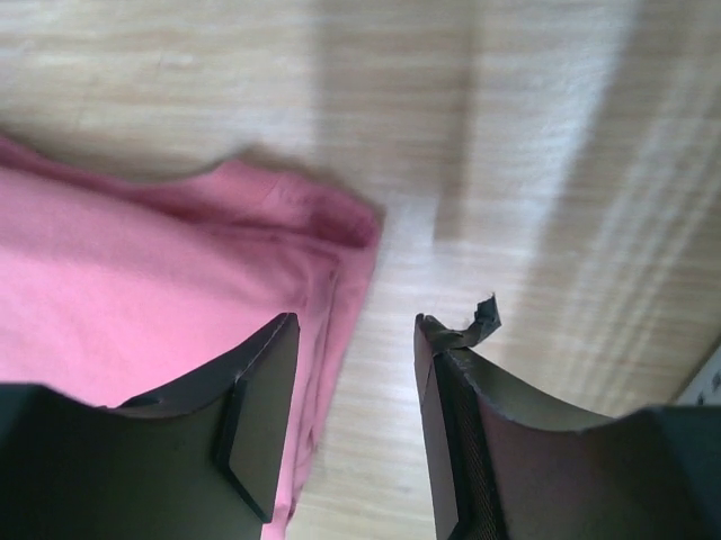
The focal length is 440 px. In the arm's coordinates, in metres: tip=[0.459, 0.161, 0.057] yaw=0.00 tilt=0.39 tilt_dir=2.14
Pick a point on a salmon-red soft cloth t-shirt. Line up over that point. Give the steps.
Salmon-red soft cloth t-shirt: pixel (131, 284)
Spot straight below the gripper: (370, 279)
Error right in the picture ≈ -0.088 m
Error up in the picture ≈ 0.001 m
Picture right, in the arm's axes = (cos(yaw), sin(yaw)) = (cos(0.00), sin(0.00)) = (1.000, 0.000)
Picture up, in the arm's axes = (-sin(yaw), cos(yaw)) = (0.000, 1.000)
Move = error right × picture right + error up × picture up = -0.088 × (1.000, 0.000) + 0.001 × (0.000, 1.000) = (-0.088, 0.001) m
New position = tip + move = (0.459, 0.161) + (-0.088, 0.001) = (0.371, 0.162) m
Length of the move = √((-0.088)² + 0.001²) = 0.088 m
Lined up to begin with (within 0.02 m)? 0.088 ≥ 0.02, so no
